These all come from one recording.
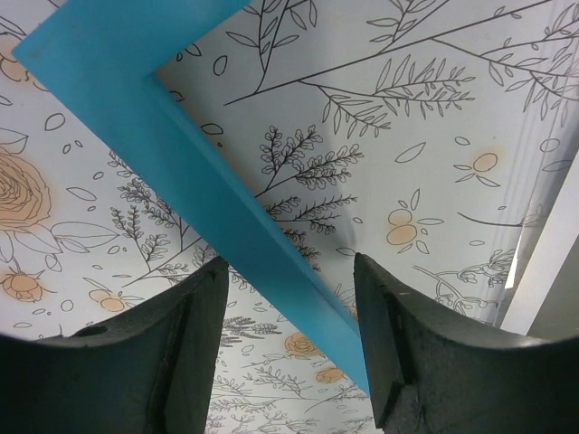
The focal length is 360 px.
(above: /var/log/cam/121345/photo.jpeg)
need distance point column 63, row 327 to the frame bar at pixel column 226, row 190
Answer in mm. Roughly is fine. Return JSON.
{"result_mm": 131}

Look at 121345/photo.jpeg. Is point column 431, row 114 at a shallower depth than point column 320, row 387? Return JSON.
{"result": true}

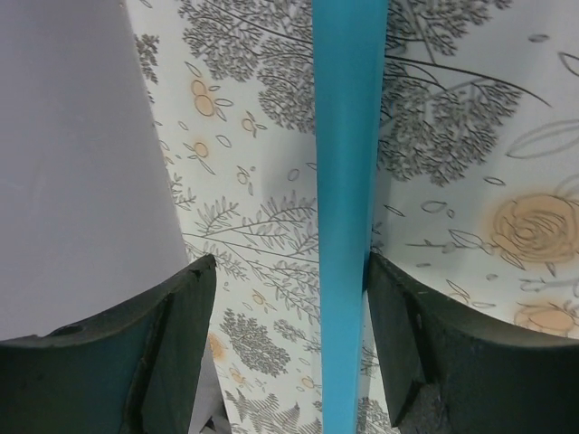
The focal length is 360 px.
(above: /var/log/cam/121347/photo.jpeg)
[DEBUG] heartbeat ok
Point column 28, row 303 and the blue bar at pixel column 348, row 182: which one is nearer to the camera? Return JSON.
{"result": "blue bar at pixel column 348, row 182"}

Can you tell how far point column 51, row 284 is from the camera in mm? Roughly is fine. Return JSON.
{"result_mm": 224}

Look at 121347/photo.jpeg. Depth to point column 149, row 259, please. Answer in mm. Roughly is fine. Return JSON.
{"result_mm": 291}

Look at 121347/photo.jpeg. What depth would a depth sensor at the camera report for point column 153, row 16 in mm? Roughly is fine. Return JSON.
{"result_mm": 151}

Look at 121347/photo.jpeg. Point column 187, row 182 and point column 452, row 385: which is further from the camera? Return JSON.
{"result": "point column 187, row 182"}

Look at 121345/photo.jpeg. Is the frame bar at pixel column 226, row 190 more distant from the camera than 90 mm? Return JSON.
{"result": true}

